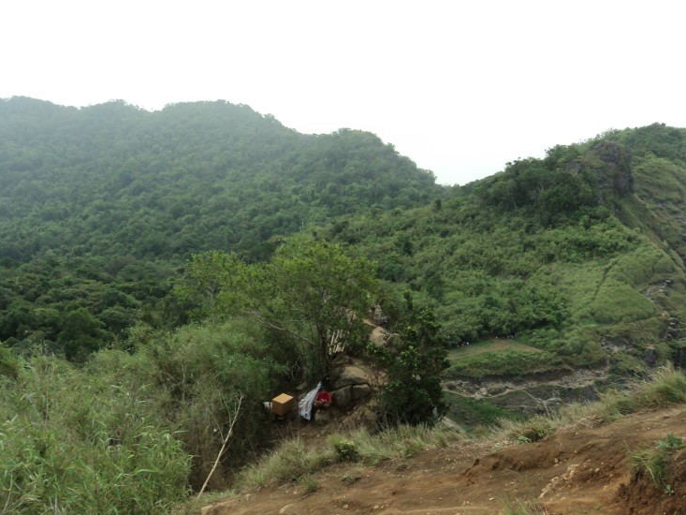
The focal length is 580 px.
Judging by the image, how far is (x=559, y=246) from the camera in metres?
30.6

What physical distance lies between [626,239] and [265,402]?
76.2 feet

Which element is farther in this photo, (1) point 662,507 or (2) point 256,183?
(2) point 256,183

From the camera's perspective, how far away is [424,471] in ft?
24.9

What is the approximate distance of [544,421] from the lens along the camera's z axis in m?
7.80

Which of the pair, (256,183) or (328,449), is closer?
(328,449)

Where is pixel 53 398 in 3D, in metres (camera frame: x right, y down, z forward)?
(-2.51, 1.22, 4.85)

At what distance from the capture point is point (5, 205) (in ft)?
183

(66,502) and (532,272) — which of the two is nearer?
(66,502)

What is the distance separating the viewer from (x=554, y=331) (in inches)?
919

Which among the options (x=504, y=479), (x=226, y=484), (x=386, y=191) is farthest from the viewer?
(x=386, y=191)

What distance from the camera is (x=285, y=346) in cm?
1549

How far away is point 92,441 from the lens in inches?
171

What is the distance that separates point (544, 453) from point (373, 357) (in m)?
7.15

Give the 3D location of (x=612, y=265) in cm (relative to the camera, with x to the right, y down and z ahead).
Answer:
(1280, 41, 2788)

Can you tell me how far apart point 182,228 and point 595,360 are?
43191mm

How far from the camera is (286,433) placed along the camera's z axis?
43.9 ft

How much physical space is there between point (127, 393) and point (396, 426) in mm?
7429

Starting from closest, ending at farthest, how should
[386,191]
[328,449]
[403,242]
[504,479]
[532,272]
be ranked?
1. [504,479]
2. [328,449]
3. [532,272]
4. [403,242]
5. [386,191]

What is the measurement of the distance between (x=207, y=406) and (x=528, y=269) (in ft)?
72.4

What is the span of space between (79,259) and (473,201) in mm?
30522

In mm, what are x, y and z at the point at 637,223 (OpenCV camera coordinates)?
(16855, -1913, 33724)

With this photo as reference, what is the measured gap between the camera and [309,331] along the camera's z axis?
49.5 ft
